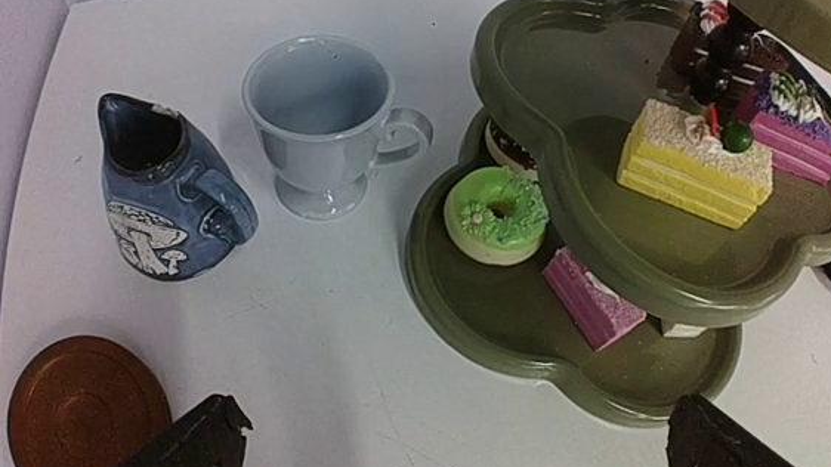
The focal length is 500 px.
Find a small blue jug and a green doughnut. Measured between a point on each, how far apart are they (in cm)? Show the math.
Small blue jug: at (179, 210), depth ≈ 24.7 cm
Green doughnut: at (494, 210), depth ≈ 33.5 cm
Offset in the image plane ≈ 17.7 cm
Depth offset = 33.5 - 24.7 = 8.8 cm
Distance = √(offset in the image plane² + depth offset²) = √(17.7² + 8.8²) = 19.8 cm
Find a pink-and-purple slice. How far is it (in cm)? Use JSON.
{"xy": [599, 312], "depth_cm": 28.7}
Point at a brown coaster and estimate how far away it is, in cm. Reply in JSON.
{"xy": [86, 402], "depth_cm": 21.3}
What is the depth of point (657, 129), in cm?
19.7
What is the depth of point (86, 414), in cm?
20.9
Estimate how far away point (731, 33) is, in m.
0.21
